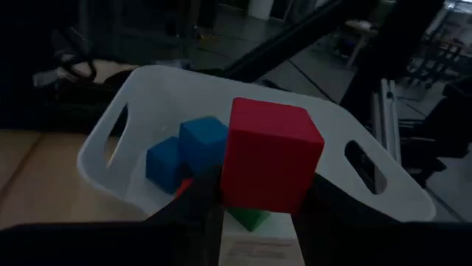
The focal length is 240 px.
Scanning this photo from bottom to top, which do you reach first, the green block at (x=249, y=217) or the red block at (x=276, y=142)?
The green block.
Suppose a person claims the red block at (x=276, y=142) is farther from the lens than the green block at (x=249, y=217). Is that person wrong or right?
Wrong.
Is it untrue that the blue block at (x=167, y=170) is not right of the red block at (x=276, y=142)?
No.
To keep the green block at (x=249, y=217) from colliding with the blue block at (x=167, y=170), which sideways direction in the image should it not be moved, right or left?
Left.
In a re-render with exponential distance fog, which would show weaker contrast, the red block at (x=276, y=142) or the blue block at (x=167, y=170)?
The blue block.
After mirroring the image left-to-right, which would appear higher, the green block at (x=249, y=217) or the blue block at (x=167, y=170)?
The blue block.
